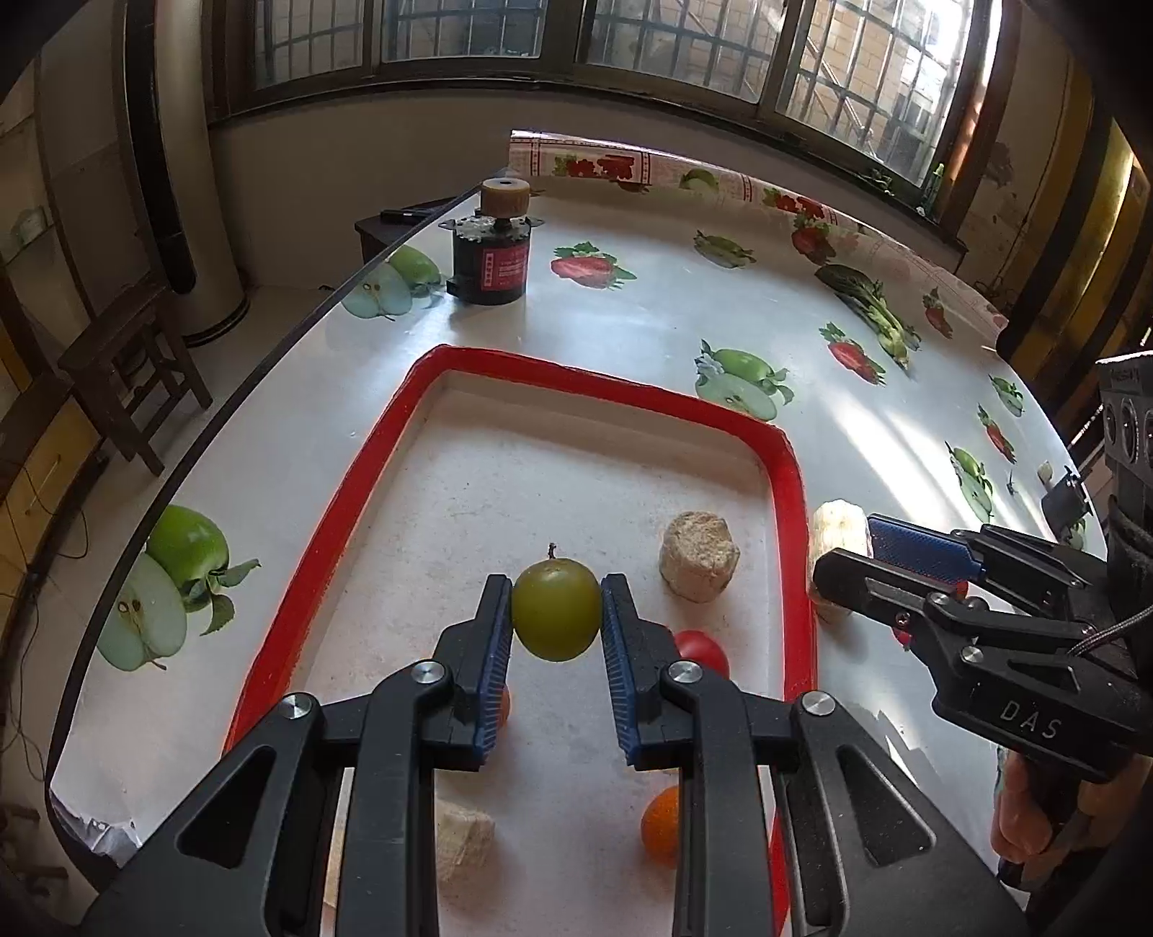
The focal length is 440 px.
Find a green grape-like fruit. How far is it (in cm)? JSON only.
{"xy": [554, 593], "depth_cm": 11.1}
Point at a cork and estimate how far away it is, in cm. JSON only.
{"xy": [502, 197], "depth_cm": 25.2}
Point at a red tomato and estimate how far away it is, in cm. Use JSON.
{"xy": [694, 646], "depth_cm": 14.9}
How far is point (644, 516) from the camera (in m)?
0.213
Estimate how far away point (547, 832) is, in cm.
12.4
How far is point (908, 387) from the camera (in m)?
0.341
